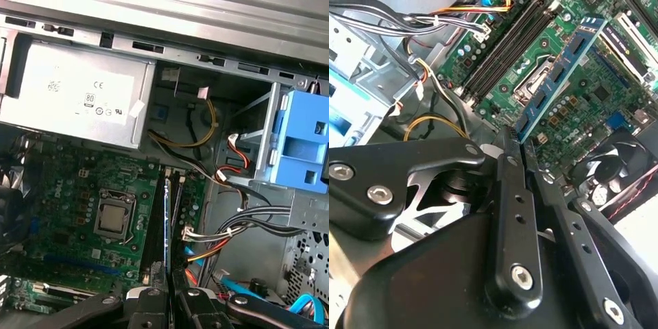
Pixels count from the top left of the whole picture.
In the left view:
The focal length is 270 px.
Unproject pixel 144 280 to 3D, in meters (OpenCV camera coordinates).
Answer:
(-0.028, 0.162, 0.375)

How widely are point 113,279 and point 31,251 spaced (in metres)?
0.13

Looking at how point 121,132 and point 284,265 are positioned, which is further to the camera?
point 284,265

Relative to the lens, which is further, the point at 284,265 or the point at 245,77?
the point at 284,265

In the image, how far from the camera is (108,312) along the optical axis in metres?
0.09

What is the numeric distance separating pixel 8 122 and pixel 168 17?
0.548 ft

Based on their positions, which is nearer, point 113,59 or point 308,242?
point 113,59

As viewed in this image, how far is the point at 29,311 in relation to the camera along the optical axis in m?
0.38

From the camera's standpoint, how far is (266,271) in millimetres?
414

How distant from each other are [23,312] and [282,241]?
393 mm

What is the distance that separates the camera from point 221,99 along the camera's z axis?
0.39 m

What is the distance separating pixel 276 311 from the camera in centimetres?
9.6

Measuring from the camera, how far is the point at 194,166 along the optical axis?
1.246ft

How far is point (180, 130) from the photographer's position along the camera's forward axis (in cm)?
39.4

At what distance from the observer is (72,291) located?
307mm

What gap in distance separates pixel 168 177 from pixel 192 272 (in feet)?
0.42

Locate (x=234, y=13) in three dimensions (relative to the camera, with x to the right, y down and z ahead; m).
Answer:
(0.058, -0.127, 0.230)
